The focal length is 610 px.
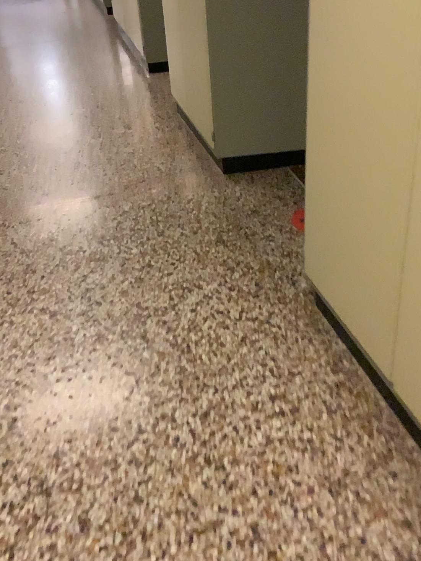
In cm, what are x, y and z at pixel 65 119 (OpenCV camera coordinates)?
(-107, -118, 442)

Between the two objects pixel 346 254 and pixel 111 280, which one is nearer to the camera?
pixel 346 254

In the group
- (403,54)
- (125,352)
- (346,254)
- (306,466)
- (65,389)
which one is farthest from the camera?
(125,352)

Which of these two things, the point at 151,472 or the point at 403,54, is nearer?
the point at 403,54

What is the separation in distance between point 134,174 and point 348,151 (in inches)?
79.2

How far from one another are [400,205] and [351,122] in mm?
309

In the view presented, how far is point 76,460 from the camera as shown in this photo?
1728 millimetres

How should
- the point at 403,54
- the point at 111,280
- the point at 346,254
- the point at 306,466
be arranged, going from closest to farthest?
1. the point at 403,54
2. the point at 306,466
3. the point at 346,254
4. the point at 111,280

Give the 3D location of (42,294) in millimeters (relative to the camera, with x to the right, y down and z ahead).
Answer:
(-683, 57, 2474)

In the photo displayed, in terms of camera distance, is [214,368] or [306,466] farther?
[214,368]

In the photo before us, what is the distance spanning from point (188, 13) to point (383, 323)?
244cm

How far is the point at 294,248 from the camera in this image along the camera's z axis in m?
2.61

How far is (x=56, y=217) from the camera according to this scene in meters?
3.06

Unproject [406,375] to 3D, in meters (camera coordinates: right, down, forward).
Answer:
(0.50, 0.24, 1.56)

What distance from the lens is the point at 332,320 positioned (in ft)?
6.83

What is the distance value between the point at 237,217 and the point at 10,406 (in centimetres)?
142

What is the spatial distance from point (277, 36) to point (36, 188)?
1.55 metres

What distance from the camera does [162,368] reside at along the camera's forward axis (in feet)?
6.69

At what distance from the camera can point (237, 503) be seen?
1.57m

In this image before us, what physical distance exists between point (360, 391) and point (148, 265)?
3.61 feet

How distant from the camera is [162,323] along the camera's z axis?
2.25m

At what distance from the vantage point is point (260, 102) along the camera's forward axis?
3.15 meters

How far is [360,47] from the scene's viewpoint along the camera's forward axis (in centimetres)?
145
